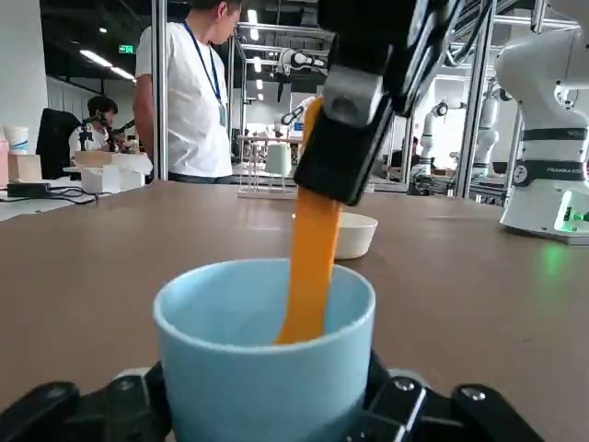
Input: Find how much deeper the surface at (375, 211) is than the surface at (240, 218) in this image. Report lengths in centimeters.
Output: 20.0
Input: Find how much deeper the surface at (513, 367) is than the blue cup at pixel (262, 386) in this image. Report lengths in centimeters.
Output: 15.2
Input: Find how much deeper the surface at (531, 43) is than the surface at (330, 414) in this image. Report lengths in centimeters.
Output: 58.3
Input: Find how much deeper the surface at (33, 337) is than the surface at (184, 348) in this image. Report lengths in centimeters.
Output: 15.3
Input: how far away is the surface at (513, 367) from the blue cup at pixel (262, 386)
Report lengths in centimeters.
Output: 22.4
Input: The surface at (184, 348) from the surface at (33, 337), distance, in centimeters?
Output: 21.9
